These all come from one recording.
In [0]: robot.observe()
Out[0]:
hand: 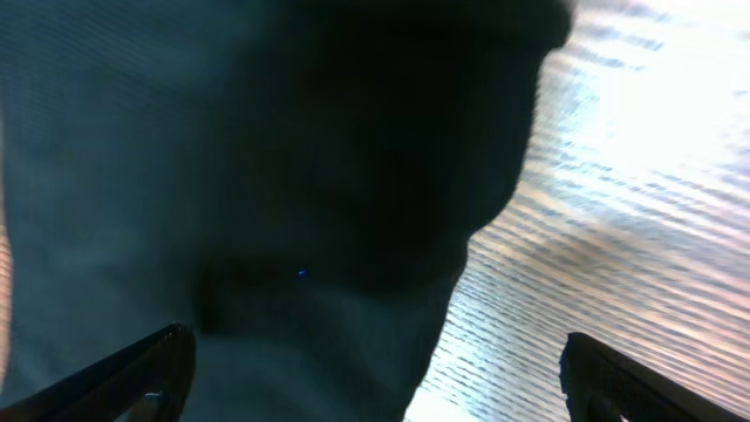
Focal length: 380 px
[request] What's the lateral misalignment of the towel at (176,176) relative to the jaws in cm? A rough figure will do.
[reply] 6 centimeters left
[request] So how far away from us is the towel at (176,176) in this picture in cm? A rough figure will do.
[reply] 11 centimeters
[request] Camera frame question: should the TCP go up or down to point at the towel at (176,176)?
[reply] Up
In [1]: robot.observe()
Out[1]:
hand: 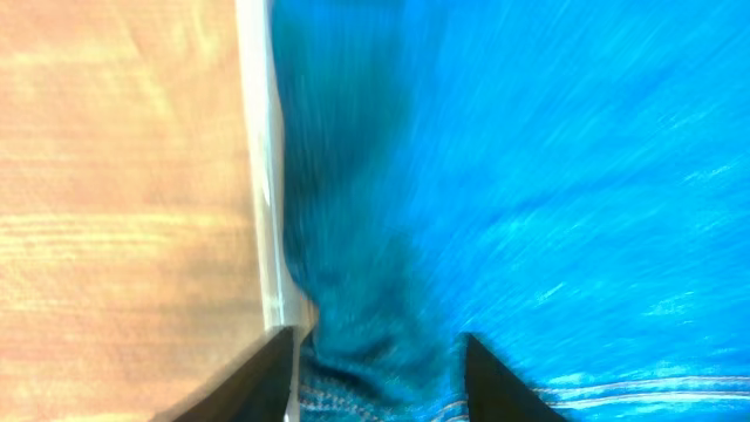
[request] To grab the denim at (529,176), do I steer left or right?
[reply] Right
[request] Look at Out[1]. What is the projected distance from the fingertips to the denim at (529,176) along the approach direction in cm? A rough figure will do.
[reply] 9 centimeters
